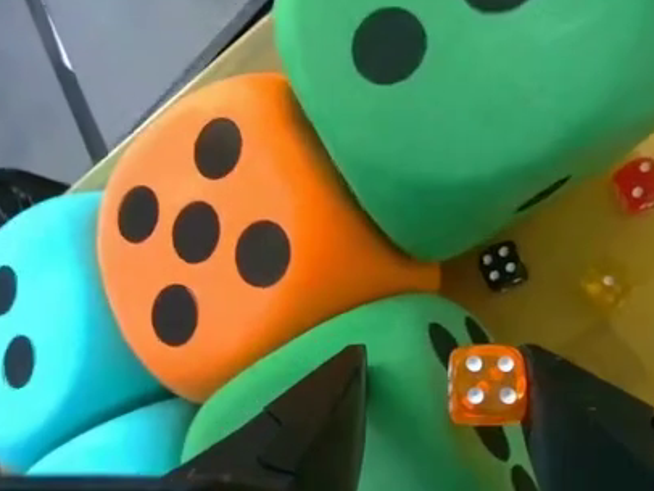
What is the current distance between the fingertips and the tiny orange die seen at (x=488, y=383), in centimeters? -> The separation between the fingertips and the tiny orange die seen at (x=488, y=383) measures 1.5 cm.
